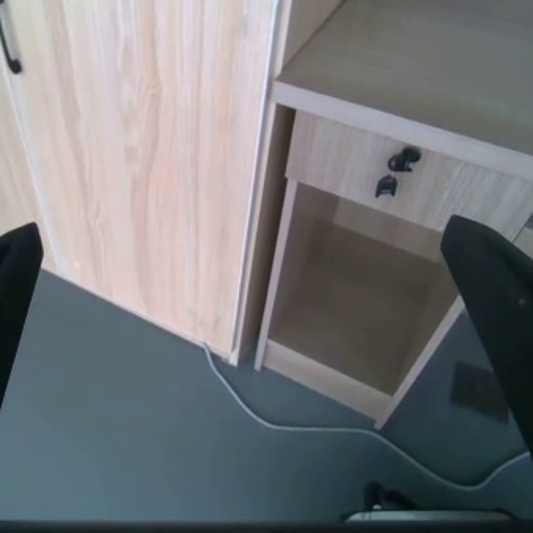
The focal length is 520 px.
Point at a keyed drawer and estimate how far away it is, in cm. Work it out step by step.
Location: (340, 154)
Endpoints: (291, 144), (524, 219)
Apparent span = sqrt((524 - 291)^2 + (219 - 144)^2) = 245 px
True span ≈ 28.1 cm
Depth = focal length * true span / apparent span = 520 * 28.1 / 245 = 59.6 cm
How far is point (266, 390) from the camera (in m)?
1.10
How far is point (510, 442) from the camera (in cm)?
100.4
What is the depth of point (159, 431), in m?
1.05
